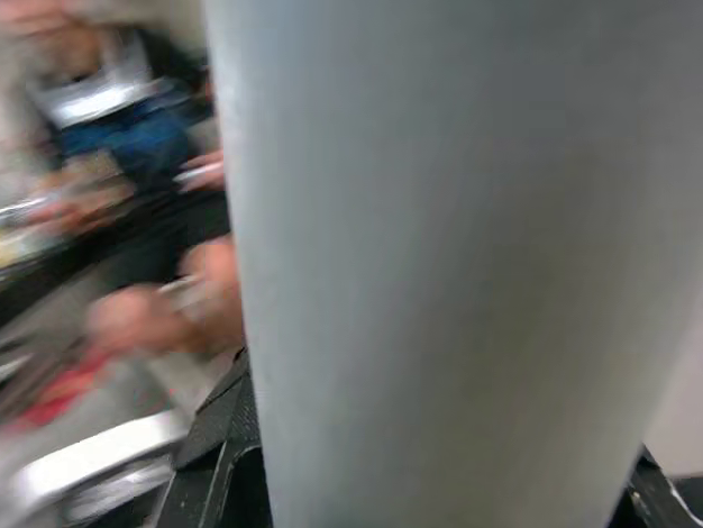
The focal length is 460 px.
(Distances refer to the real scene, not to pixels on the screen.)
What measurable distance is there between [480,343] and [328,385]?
0.060 ft

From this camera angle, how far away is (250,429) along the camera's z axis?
0.065 m

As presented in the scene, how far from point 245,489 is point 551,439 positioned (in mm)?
40

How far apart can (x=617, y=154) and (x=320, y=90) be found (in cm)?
2.7

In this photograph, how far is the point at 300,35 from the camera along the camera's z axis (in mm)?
40

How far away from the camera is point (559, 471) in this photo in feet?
0.188

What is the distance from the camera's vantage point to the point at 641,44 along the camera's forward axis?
0.038 metres

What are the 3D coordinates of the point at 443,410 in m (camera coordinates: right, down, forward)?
(0.010, 0.017, 0.052)

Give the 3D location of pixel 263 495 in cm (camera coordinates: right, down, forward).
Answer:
(-1.3, 3.3, 6.5)

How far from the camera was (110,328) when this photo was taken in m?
0.888

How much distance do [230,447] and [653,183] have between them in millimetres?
60

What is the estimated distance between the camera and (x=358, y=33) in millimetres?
38

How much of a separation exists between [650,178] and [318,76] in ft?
0.105

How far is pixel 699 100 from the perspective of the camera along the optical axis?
4.0cm

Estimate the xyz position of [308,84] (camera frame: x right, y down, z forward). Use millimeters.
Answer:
(-4, -17, 42)

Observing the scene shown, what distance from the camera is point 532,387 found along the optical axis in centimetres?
5.0

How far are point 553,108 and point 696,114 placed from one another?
13 mm

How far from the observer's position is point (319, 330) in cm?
5.2
